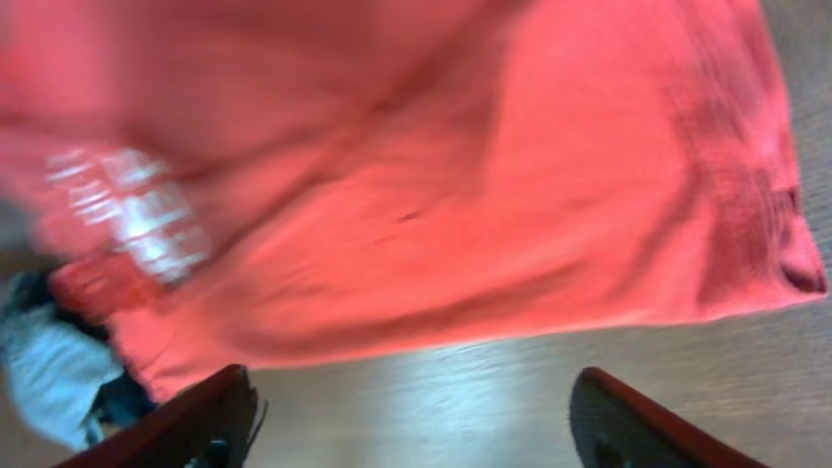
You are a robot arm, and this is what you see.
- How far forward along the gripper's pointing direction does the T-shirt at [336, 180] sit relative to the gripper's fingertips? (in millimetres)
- ~156 mm.
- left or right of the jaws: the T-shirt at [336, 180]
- Left.
